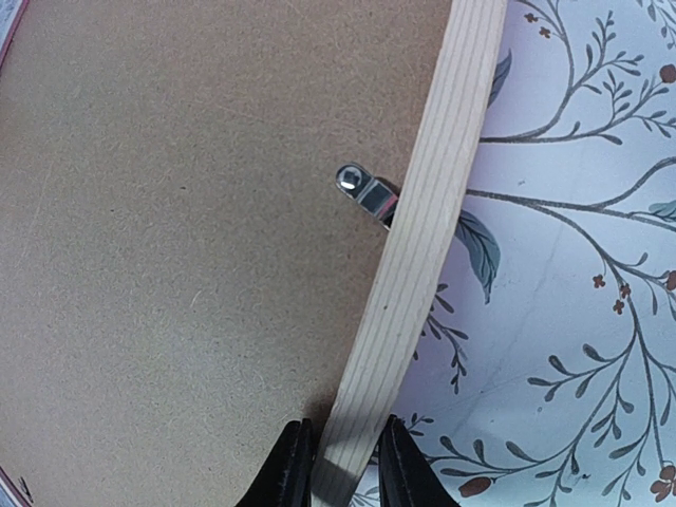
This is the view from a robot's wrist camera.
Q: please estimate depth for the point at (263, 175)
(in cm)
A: Looks like 10.1 cm.
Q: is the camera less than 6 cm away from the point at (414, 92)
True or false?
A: false
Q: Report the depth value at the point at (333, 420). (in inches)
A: Around 3.3 in.
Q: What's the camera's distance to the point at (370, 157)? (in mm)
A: About 94 mm from the camera.
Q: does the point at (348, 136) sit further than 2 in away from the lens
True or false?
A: true
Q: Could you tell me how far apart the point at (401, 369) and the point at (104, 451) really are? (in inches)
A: About 5.6 in.
